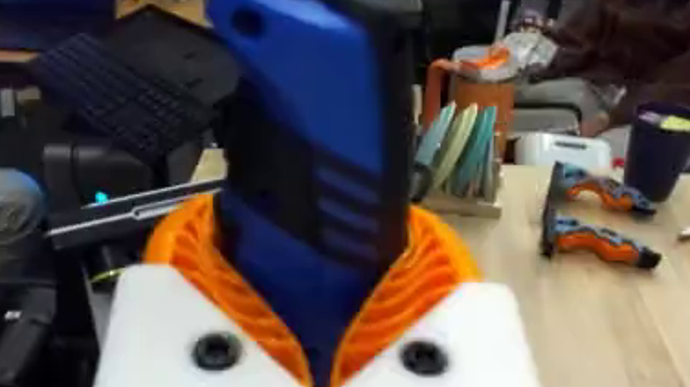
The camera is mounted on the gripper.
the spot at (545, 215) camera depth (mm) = 751
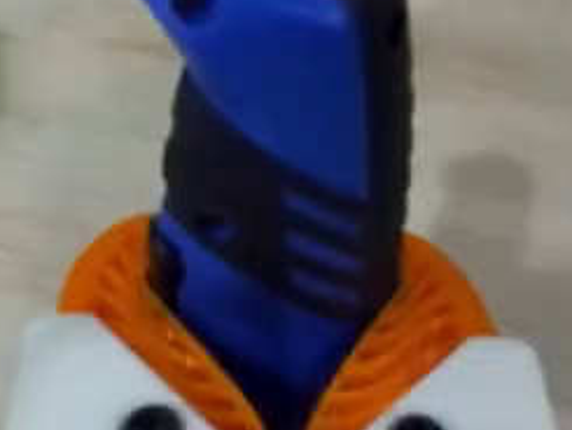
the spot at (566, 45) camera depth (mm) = 450
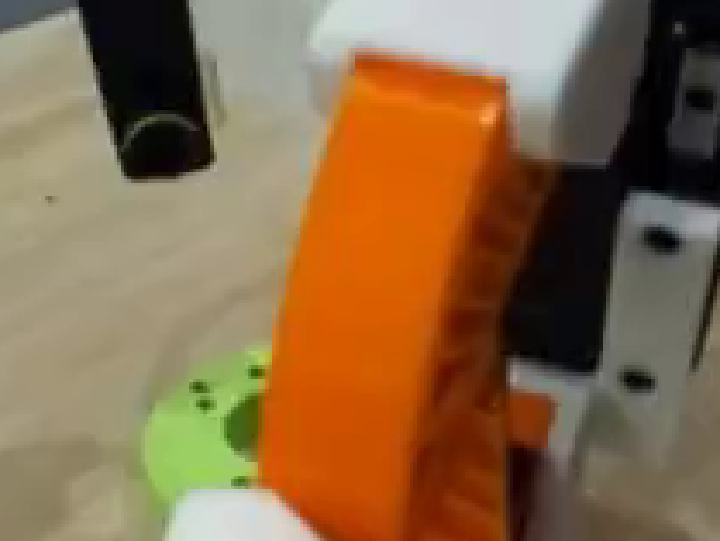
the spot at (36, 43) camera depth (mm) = 690
